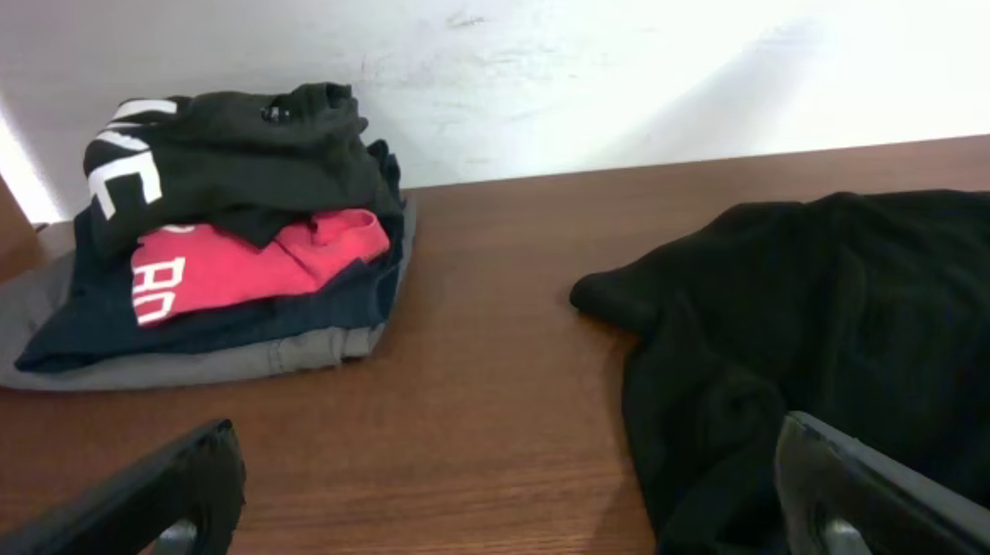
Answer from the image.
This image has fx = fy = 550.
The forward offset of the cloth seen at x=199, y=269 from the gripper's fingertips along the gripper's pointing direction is 24 centimeters.
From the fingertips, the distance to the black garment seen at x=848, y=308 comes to 33 centimeters.
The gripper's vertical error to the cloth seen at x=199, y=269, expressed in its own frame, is 10 centimeters down.
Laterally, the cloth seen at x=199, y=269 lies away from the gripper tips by 20 centimeters to the left.
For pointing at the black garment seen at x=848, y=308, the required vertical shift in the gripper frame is down.
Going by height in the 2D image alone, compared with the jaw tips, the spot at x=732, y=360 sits higher.
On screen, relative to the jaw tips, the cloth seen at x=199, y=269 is higher.
